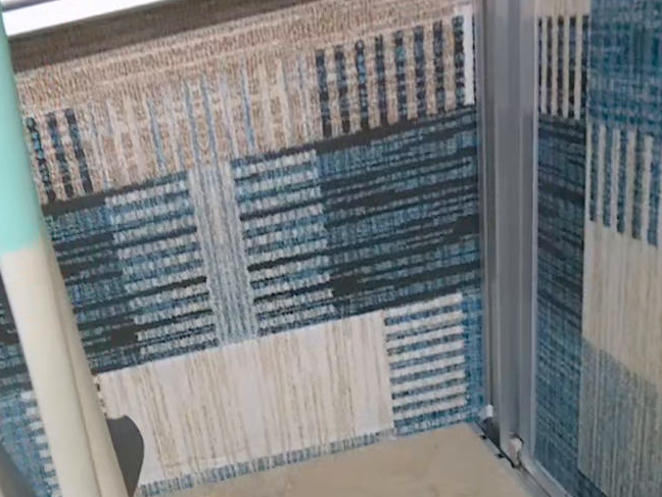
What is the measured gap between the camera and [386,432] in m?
0.655

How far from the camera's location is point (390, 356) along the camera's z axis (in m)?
0.638

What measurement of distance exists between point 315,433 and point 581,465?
8.68 inches

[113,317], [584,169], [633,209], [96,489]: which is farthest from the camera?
[113,317]

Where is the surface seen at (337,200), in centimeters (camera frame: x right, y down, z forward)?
(0.1, -3.3, 59.2)

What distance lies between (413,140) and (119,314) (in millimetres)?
274

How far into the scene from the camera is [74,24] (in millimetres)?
501

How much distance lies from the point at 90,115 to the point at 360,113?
209 mm

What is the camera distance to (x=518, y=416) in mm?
650

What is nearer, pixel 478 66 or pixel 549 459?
pixel 478 66

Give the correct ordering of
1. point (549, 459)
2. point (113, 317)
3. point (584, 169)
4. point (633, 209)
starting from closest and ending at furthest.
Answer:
point (633, 209) < point (584, 169) < point (113, 317) < point (549, 459)

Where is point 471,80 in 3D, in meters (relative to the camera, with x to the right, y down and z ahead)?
(0.101, -0.116, 0.593)

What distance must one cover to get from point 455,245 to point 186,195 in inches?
9.17

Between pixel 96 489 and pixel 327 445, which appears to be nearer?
pixel 96 489

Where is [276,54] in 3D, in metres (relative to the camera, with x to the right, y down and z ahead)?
(-0.046, -0.132, 0.548)

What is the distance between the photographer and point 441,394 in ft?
2.161

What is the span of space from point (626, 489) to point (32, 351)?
1.564ft

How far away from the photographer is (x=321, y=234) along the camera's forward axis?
595 millimetres

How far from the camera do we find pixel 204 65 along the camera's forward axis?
536 mm

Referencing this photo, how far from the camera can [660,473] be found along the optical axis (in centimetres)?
49.1

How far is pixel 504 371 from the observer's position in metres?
0.632

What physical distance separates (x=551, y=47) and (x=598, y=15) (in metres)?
0.059

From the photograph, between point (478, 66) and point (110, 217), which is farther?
point (478, 66)
